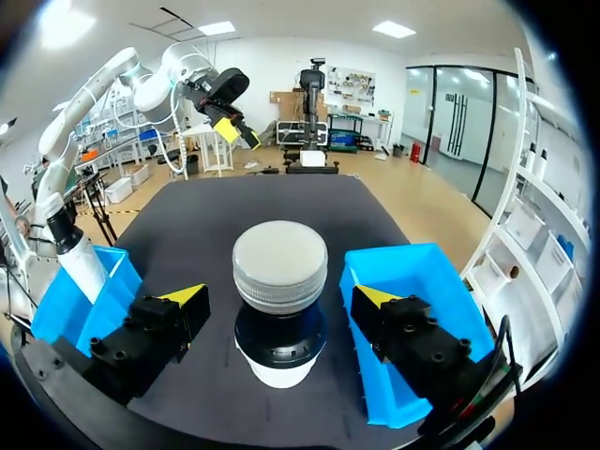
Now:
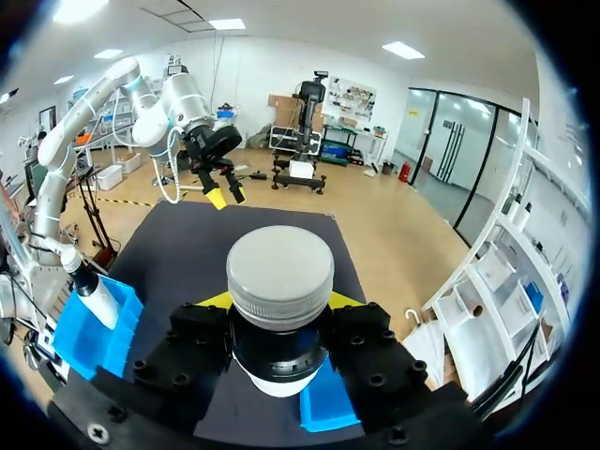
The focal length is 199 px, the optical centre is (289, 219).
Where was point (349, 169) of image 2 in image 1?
[360, 155]
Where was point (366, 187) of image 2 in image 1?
[379, 170]
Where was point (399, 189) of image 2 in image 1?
[413, 169]
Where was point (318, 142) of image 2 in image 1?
[325, 132]
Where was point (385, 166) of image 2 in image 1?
[395, 148]
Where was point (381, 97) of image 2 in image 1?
[380, 81]
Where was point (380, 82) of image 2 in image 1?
[377, 66]
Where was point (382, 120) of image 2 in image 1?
[385, 103]
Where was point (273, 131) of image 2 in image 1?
[279, 127]
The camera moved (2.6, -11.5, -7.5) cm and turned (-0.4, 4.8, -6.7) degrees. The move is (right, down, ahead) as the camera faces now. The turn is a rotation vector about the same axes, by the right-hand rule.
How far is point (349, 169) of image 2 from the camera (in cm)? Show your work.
In image 1: (360, 155)
Lens distortion: too large to triangulate
Depth by eye ≈ 363.1 cm
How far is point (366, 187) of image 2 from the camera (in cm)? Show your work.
In image 1: (379, 170)
Lens distortion: too large to triangulate
Depth by eye ≈ 305.0 cm
